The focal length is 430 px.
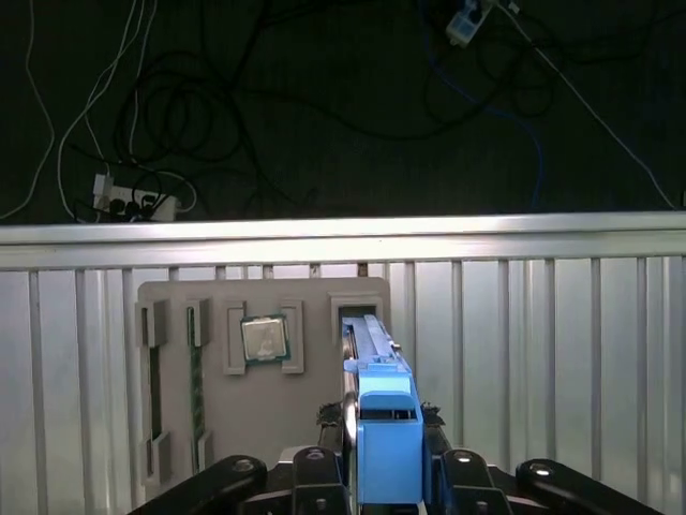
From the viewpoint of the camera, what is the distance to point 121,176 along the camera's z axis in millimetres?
1186

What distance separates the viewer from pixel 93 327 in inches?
13.94

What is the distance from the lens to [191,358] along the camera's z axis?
327mm

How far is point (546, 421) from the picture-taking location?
14.18 inches

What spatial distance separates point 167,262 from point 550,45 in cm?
123.9

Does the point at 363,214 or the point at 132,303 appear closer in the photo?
the point at 132,303

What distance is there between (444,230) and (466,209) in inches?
34.51

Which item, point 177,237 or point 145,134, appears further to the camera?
point 145,134

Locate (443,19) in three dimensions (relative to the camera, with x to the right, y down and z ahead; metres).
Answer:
(0.277, -0.670, 1.160)

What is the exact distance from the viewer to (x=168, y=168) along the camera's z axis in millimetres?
1183

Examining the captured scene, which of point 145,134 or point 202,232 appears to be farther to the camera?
point 145,134

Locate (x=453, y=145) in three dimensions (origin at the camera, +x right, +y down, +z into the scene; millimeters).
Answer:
(308, -325, 1175)

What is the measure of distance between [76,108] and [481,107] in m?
1.139

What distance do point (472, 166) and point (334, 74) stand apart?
45.7 cm

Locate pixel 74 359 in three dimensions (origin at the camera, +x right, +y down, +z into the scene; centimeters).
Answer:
(-22.7, 8.2, 35.5)

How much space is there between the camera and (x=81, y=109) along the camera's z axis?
118.6 cm

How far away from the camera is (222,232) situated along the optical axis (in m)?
0.352

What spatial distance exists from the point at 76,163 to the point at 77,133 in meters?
0.085

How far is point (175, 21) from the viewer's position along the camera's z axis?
116.6 centimetres

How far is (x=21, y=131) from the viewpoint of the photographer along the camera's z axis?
3.914ft

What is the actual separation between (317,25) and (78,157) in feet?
2.512
